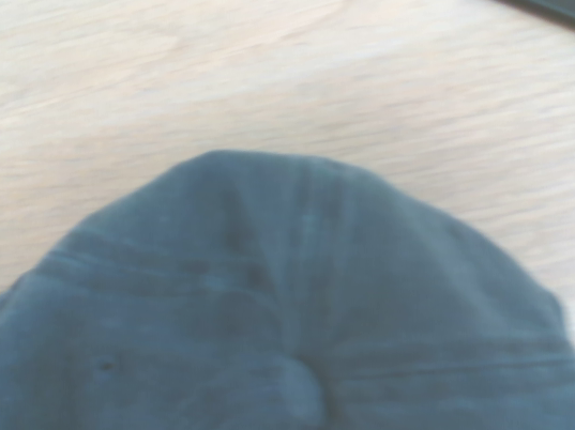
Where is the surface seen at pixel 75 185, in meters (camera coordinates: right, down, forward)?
(-0.080, -0.011, 0.242)

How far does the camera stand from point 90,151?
24.4cm

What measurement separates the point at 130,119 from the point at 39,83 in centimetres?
3.7

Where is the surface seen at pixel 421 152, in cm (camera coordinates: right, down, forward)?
(5.0, -2.3, 24.7)

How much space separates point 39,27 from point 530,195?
19.7cm

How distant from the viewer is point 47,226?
0.789 ft

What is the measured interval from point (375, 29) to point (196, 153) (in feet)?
0.274

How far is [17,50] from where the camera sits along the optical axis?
24.9cm

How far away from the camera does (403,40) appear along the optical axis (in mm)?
252

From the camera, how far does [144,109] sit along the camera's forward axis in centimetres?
24.7

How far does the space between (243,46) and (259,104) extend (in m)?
0.024

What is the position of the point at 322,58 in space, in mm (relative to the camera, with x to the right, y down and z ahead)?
(13, -60, 251)

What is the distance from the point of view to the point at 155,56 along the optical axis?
0.250 meters

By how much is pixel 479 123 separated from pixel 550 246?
0.053 m

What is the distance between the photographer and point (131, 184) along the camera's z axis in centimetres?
24.3

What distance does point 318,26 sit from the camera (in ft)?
0.829

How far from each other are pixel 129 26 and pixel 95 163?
55mm

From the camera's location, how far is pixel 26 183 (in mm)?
242
